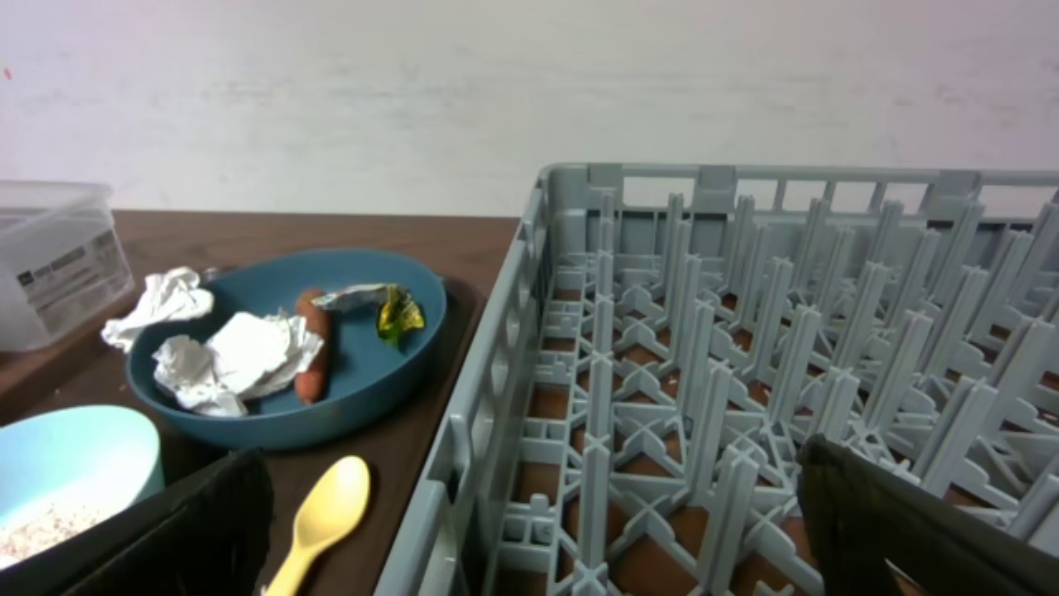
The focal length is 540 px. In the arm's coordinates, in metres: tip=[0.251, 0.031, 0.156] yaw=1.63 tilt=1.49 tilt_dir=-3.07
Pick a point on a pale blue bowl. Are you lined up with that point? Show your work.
Pale blue bowl: pixel (78, 452)
Where the gripper would land if it went straight down: below the image
Offset right in the image ~ -0.250 m
Offset up in the image ~ 0.141 m
Image right, in the arm's axes = (cos(yaw), sin(yaw)) = (cos(1.63), sin(1.63)) = (-0.059, 0.998)
Image up, in the arm's axes = (-sin(yaw), cos(yaw)) = (-0.998, -0.059)
Move = offset right * image right + offset up * image up = -0.250 * (-0.059, 0.998) + 0.141 * (-0.998, -0.059) = (-0.126, -0.258) m
New position = tip + move = (0.251, 0.031) + (-0.126, -0.258) = (0.125, -0.227) m
Length of the move = sqrt((-0.126)**2 + (-0.258)**2) = 0.287 m
Lined up (within 0.02 m)? 0.287 >= 0.02, so no
